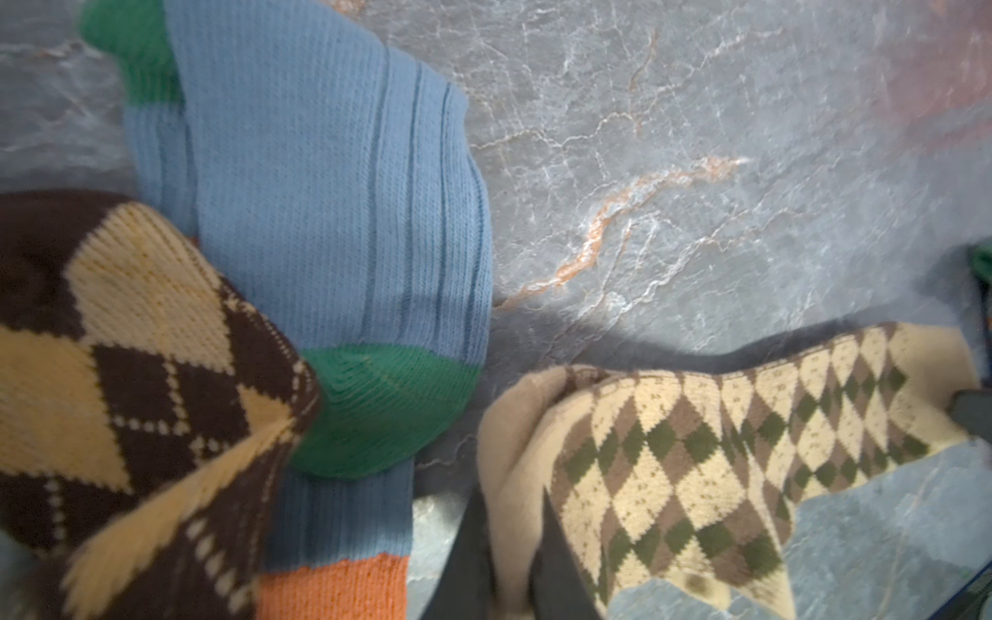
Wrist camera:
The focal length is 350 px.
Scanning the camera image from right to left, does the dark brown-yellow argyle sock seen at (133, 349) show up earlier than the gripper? no
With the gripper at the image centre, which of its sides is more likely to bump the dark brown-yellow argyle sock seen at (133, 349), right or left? left
